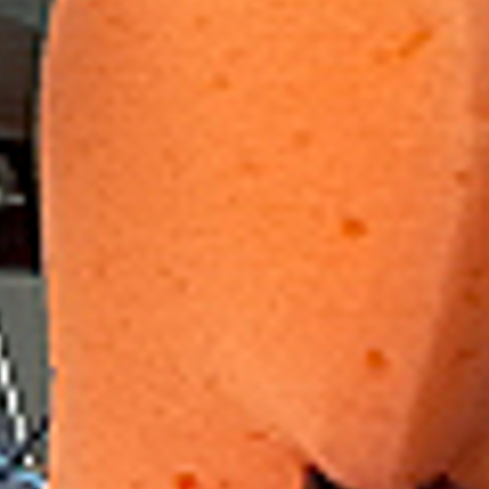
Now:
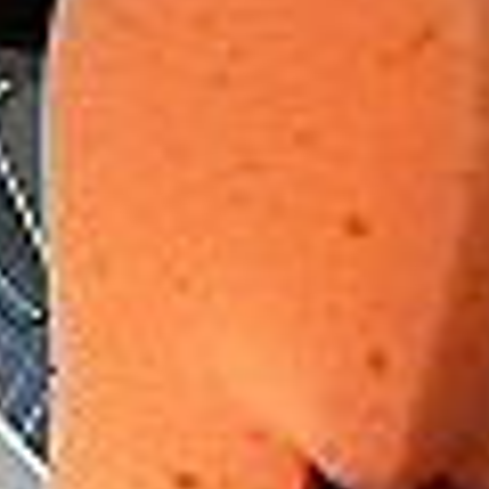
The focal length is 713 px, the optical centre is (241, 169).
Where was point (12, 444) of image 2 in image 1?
out of view
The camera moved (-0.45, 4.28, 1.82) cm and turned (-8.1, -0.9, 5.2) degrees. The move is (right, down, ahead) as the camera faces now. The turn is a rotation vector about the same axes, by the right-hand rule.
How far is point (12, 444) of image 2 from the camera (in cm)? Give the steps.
Match in image 1: out of view, so can't triangulate
Estimated depth: about 131.0 cm
